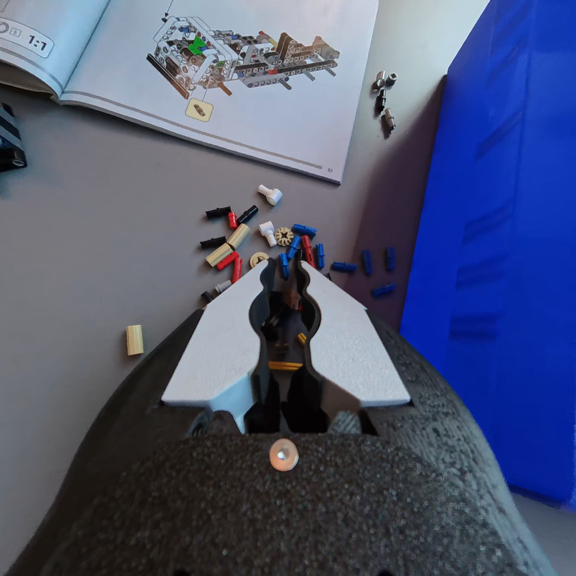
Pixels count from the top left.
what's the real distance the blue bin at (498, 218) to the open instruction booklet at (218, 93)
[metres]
0.189 m.

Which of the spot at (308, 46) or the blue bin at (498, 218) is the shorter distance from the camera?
The blue bin at (498, 218).

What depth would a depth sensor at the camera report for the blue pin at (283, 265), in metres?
0.154 m.

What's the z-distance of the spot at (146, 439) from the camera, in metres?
0.056 m.

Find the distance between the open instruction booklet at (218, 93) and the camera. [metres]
0.172 m.

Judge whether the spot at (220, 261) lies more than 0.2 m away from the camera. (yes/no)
No.

